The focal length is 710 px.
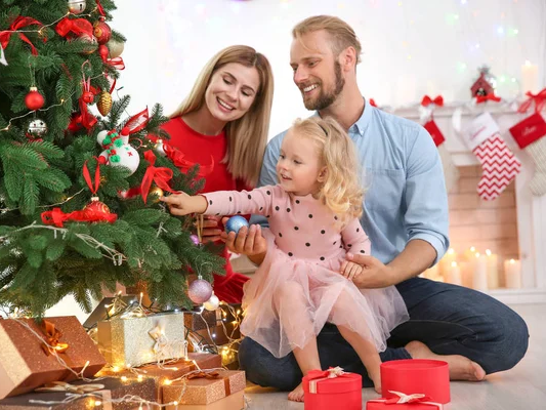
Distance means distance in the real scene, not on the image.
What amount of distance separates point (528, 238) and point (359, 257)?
2.72m

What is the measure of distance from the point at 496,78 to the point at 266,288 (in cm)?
328

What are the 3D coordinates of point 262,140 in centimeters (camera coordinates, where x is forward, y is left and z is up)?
(263, 4, 24)

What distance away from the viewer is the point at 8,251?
1.41m

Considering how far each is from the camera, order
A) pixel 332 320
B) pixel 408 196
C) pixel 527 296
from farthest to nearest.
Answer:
pixel 527 296
pixel 408 196
pixel 332 320

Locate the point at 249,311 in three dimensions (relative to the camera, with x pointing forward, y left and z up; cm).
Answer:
(204, 7, -30)

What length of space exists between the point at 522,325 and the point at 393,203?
541mm

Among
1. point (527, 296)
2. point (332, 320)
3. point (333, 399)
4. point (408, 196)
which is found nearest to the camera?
point (333, 399)

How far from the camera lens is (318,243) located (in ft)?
6.89

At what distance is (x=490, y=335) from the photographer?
2044 millimetres

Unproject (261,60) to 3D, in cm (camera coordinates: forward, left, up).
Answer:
(264, 4, 53)

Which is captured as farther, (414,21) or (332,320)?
(414,21)

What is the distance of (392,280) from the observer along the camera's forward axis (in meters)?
2.08

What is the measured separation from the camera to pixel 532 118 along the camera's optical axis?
430 centimetres

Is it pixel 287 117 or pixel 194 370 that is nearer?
pixel 194 370

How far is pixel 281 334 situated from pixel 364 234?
43 centimetres

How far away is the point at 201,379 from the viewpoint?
1700mm

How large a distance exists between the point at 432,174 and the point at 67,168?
1.18 metres

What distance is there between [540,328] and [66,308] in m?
2.29

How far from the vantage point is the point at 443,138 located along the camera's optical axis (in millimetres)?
4391

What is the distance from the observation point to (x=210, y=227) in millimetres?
2124

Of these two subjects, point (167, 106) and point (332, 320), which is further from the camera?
point (167, 106)

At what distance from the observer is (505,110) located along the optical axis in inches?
173
